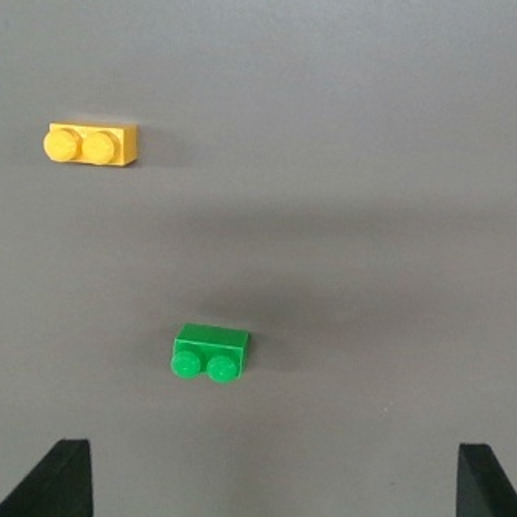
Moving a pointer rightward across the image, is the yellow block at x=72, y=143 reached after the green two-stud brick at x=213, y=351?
no
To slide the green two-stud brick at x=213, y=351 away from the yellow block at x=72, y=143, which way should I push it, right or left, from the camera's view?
right
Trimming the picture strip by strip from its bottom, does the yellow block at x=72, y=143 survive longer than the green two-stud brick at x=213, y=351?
yes
